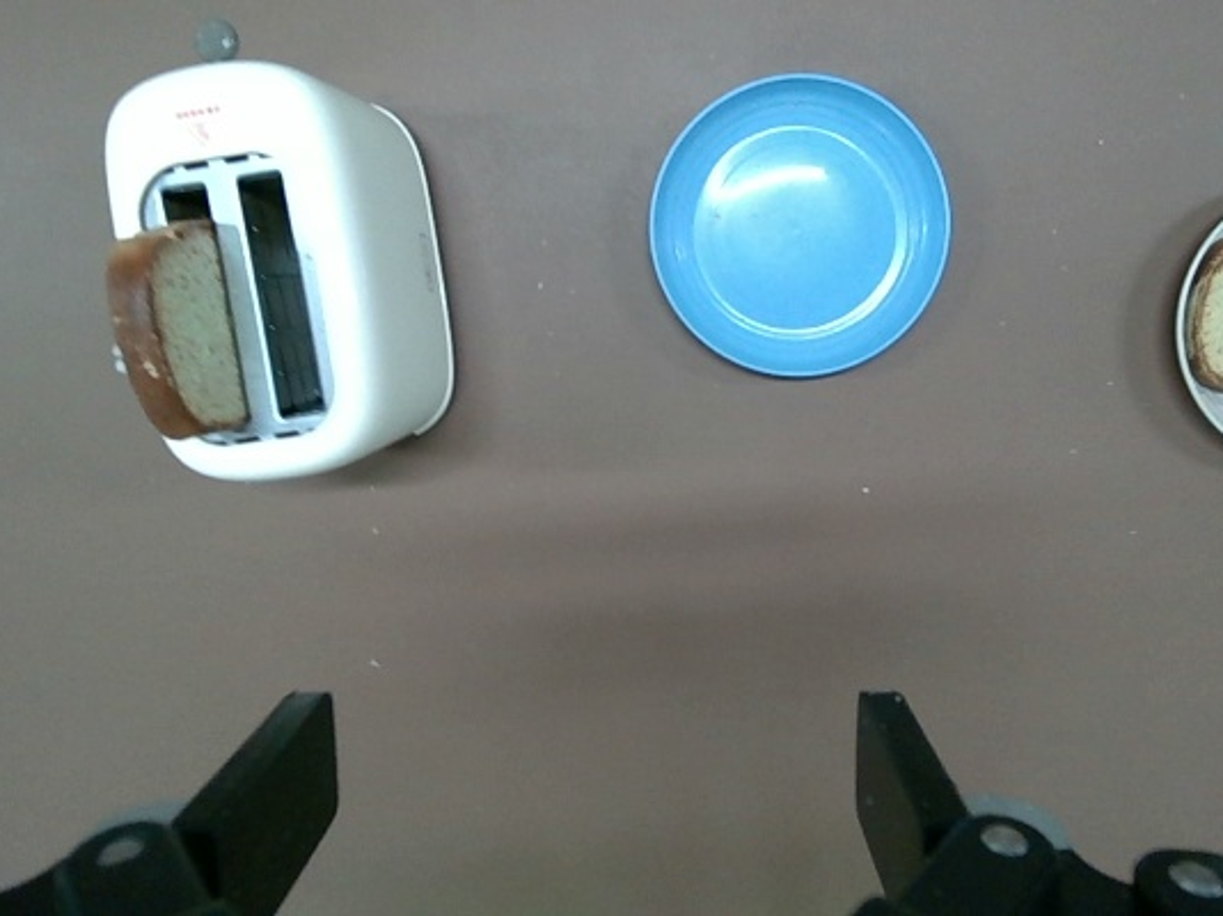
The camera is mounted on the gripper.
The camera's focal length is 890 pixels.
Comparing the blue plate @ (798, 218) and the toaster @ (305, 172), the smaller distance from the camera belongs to the toaster.
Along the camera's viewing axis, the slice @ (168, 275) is 41 centimeters out.
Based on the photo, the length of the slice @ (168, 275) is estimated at 10 centimeters.
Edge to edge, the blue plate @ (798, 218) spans 20 centimeters.
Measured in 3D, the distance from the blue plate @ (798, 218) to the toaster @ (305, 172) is 31 centimeters.
